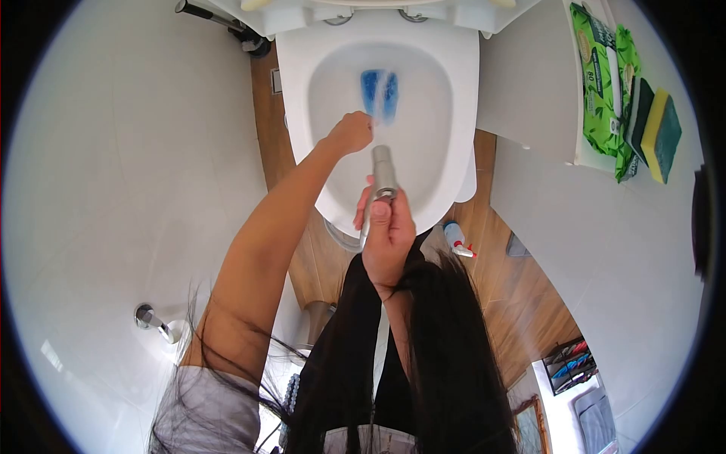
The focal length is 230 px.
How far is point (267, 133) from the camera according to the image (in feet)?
2.529

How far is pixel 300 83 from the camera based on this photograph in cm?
36.4

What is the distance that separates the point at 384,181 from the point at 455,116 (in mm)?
273

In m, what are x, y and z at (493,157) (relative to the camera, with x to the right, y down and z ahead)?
(0.517, -0.250, 0.739)

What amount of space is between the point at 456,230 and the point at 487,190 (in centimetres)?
20.3

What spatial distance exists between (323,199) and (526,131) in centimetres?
66.7

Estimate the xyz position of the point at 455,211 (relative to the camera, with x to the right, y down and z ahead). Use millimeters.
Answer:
(389, -47, 857)

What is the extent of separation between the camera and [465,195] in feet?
2.194

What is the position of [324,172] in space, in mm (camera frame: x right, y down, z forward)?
(-45, -71, 316)

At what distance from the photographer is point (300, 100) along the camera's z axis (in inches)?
15.02

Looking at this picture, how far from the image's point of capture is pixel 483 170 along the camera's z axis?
0.768 meters

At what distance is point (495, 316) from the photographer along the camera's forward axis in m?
1.116

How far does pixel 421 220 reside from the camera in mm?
471

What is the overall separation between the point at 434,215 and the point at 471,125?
200 millimetres

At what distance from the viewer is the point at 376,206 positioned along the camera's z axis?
230 mm

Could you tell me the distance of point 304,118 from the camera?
0.399 meters

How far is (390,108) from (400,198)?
1.282 ft
